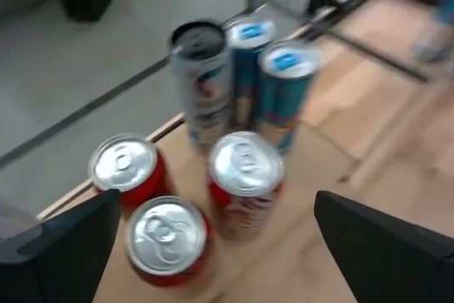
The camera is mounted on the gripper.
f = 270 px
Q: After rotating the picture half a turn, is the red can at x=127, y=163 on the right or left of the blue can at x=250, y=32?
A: right
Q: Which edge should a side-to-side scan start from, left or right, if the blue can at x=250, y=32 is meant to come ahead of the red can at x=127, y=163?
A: right
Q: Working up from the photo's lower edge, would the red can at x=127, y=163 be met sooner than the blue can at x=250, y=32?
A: yes
